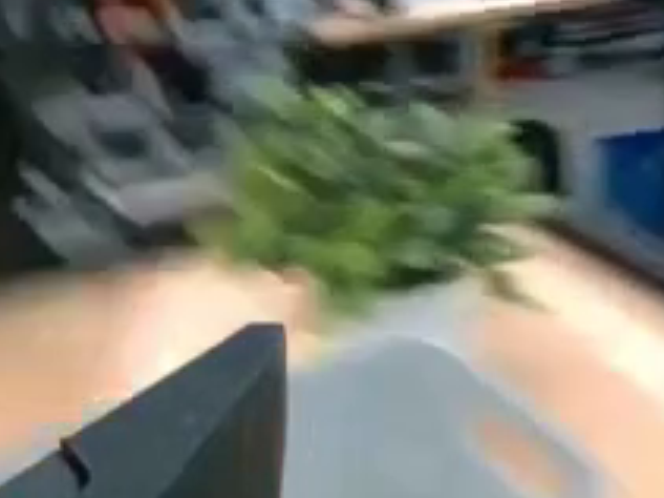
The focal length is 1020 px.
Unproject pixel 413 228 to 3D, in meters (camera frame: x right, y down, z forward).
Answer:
(0.036, -0.009, 0.436)

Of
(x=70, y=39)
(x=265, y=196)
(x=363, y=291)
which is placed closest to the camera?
(x=363, y=291)

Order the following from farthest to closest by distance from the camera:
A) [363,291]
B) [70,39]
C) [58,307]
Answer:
[58,307]
[70,39]
[363,291]

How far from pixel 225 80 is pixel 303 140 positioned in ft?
6.376

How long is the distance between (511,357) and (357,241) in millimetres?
157

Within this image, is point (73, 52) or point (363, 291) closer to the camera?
point (363, 291)

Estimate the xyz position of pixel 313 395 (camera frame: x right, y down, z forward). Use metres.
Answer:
(-0.006, 0.052, 0.371)

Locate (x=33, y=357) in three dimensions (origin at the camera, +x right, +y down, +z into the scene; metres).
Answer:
(-0.177, 0.064, 0.619)

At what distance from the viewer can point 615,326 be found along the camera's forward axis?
22.17 inches

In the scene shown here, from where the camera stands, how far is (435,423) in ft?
1.271

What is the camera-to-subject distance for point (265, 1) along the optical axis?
2.317m

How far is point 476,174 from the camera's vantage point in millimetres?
449

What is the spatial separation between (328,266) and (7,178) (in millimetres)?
382

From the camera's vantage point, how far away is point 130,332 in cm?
64.3

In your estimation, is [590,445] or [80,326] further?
[80,326]

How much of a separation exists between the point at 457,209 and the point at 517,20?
2.075m

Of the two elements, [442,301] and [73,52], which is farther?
[73,52]

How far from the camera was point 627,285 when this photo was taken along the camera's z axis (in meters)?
0.615

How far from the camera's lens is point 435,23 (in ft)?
7.803

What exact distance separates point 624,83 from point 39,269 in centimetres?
414.5

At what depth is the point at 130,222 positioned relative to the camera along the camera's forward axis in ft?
2.563

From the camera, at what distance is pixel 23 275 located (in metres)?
0.750

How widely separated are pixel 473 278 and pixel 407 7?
2162mm
